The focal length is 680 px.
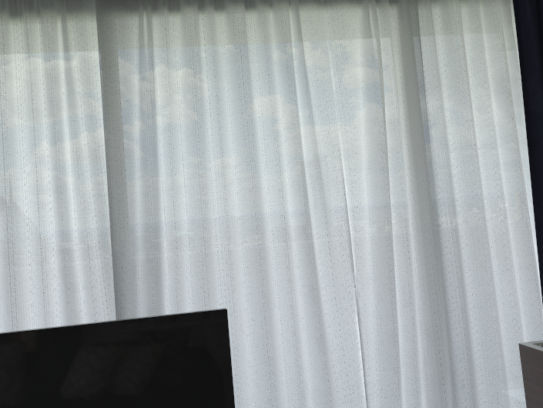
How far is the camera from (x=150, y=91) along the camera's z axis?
3.02 meters

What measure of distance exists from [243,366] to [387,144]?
125cm

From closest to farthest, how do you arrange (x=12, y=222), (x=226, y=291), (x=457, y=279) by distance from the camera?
(x=12, y=222), (x=226, y=291), (x=457, y=279)

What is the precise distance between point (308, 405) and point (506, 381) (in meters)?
0.98

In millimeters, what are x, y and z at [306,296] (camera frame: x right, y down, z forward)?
(161, 423, 3222)

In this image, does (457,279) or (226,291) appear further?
(457,279)

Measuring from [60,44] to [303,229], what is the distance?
1414mm

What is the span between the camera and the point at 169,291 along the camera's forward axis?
311 cm

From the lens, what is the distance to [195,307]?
312 cm

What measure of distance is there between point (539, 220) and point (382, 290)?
2.81ft

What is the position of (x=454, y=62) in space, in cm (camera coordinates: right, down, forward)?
(91, -70, 338)

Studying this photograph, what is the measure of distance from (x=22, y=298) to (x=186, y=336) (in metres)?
1.48

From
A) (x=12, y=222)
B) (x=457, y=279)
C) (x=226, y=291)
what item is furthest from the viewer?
(x=457, y=279)

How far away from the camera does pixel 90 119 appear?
120 inches

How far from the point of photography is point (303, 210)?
10.4ft

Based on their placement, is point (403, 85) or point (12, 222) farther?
point (403, 85)

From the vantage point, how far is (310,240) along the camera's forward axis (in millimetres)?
3179

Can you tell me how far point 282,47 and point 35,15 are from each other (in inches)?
45.6

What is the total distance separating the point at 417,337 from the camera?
3355mm

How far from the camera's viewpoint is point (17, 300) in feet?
9.63

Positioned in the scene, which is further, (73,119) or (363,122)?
(363,122)

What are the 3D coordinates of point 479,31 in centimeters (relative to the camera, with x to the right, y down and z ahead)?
(104, -87, 342)

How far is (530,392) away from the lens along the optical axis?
8.54 feet
